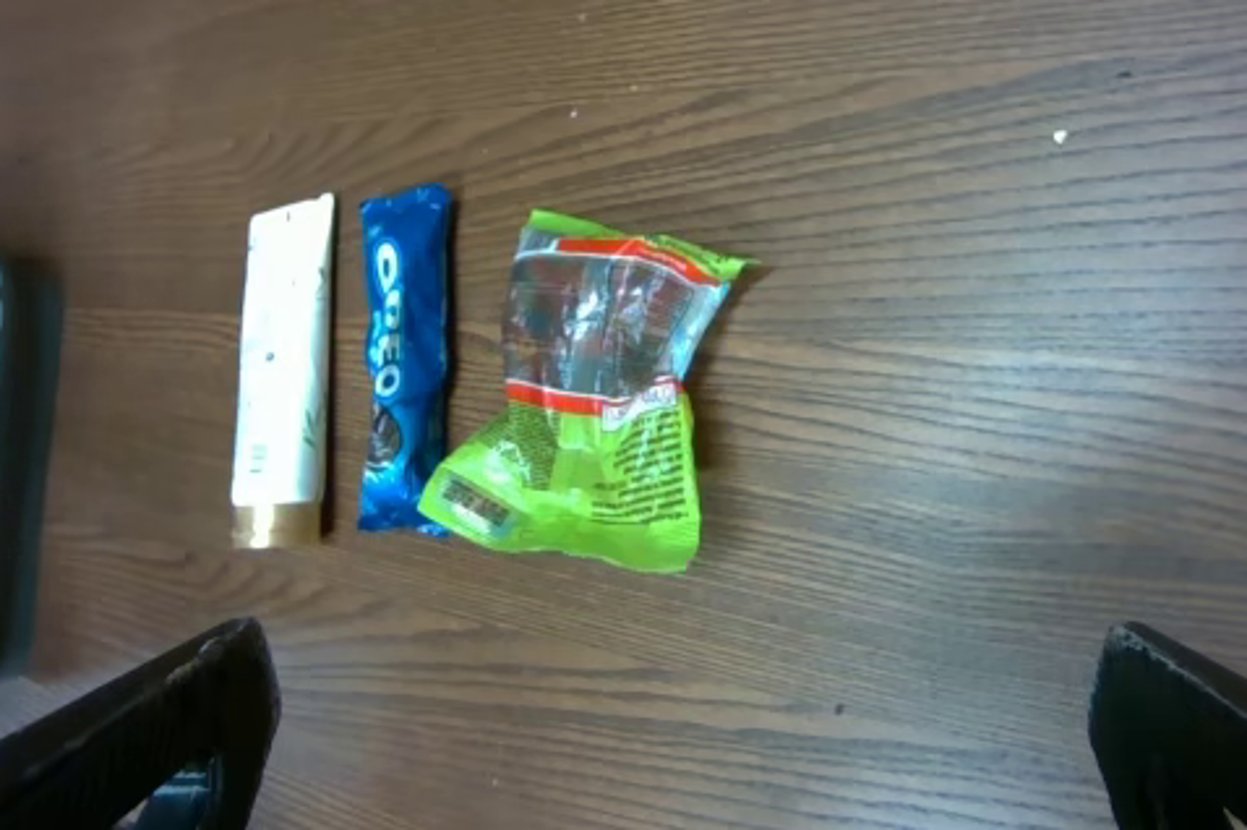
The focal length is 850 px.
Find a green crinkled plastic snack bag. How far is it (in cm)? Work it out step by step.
Pixel: (572, 476)
Edge pixels: (554, 548), (620, 234)
Apparent size = sqrt((620 - 554)^2 + (548 - 234)^2) = 321 px
Real size: about 14.8 cm
Distance from the camera = focal length * real size / apparent size = 850 * 14.8 / 321 = 39.2 cm
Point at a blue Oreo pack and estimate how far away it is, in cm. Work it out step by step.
Pixel: (405, 217)
Edge pixels: (404, 528), (407, 191)
Apparent size = sqrt((407 - 404)^2 + (528 - 191)^2) = 337 px
Real size: about 18.6 cm
Distance from the camera = focal length * real size / apparent size = 850 * 18.6 / 337 = 46.9 cm
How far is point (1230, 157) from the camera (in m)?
0.320
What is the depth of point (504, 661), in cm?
45.4
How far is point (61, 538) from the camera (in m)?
0.638
